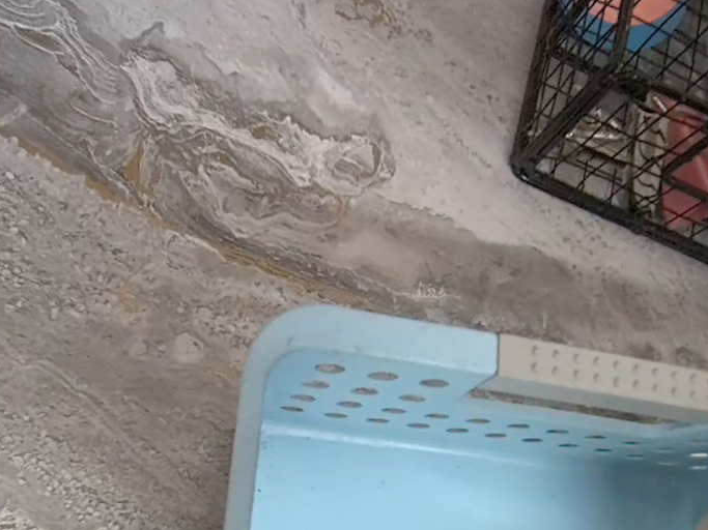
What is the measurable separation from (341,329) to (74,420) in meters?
0.108

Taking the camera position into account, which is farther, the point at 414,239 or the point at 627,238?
the point at 627,238

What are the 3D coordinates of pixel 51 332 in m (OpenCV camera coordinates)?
(-0.100, 0.022, 0.230)

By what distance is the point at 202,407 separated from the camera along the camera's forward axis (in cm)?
23.5

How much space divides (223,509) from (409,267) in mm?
111

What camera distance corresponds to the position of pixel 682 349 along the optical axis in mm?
301

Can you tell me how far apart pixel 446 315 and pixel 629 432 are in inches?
3.15

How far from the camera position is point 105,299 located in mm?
238

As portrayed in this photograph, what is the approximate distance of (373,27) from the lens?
0.996 feet

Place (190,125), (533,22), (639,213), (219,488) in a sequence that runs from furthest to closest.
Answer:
(533,22) > (639,213) > (190,125) > (219,488)

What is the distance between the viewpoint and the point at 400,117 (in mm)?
294

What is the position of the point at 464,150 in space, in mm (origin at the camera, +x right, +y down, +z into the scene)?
(45, -41, 298)

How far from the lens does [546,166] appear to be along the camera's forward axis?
30.2 cm

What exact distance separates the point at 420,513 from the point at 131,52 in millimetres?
188

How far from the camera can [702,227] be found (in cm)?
31.0

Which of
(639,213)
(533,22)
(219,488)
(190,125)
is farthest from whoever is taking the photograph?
(533,22)

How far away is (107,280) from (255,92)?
0.289 ft

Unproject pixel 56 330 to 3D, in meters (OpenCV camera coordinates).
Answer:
(-0.098, 0.021, 0.230)

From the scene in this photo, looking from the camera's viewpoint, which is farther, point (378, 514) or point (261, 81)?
point (261, 81)

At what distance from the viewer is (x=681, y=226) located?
0.311 metres

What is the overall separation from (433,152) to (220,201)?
0.292 feet

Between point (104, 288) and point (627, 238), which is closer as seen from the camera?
point (104, 288)

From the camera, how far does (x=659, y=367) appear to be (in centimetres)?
19.2
